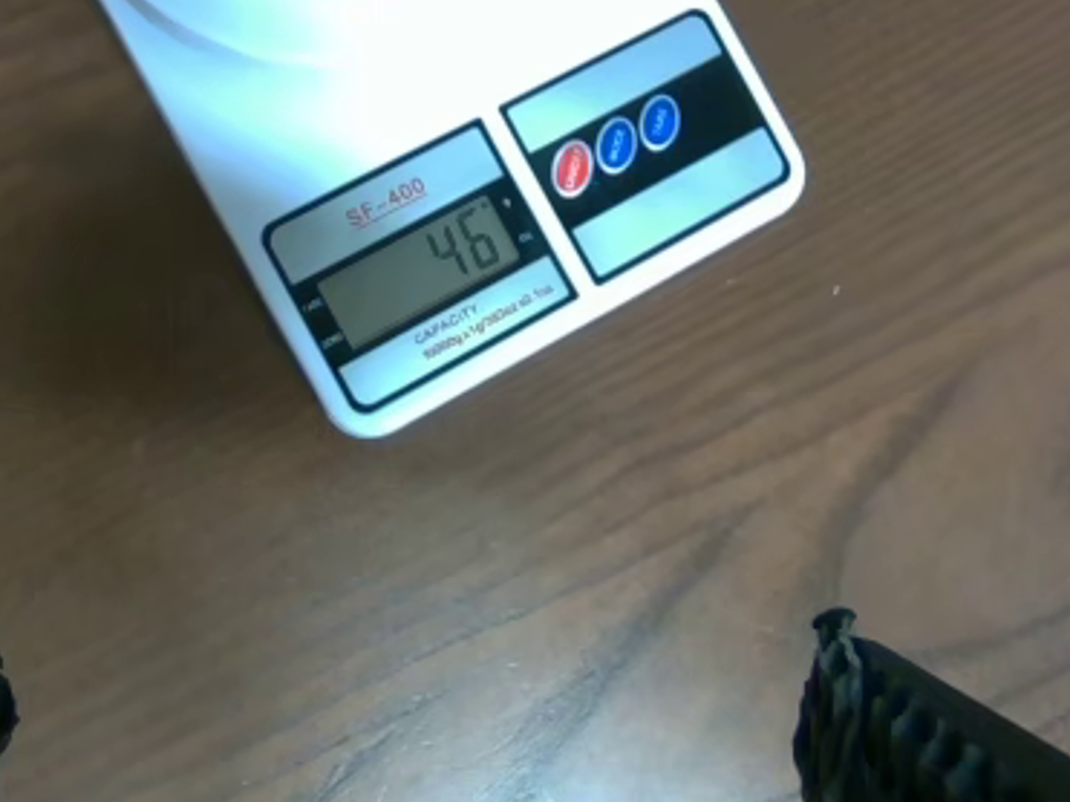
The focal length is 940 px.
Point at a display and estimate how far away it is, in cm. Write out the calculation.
Pixel: (457, 252)
Endpoints: (334, 314), (503, 226)
Apparent span = sqrt((503 - 334)^2 + (314 - 226)^2) = 191 px
Physical span ≈ 5.1 cm
Depth = focal length * physical span / apparent span = 940 * 5.1 / 191 = 25.1 cm
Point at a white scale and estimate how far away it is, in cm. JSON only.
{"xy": [471, 111], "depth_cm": 25.2}
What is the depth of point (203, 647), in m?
0.24
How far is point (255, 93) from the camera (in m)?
0.25
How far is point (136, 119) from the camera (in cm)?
26.8
